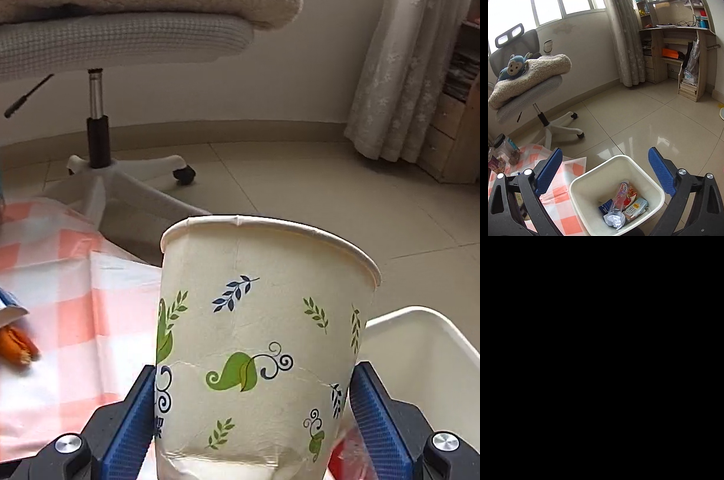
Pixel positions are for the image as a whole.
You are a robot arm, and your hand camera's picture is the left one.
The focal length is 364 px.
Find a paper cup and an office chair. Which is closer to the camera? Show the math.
Paper cup: pixel (264, 363), depth ≈ 9.1 cm
Office chair: pixel (100, 39), depth ≈ 35.2 cm
Depths: 9.1 < 35.2
Closer: paper cup
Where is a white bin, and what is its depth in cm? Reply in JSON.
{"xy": [470, 363], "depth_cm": 33.8}
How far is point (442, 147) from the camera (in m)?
1.302
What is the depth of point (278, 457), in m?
0.087
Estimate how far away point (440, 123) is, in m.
1.268
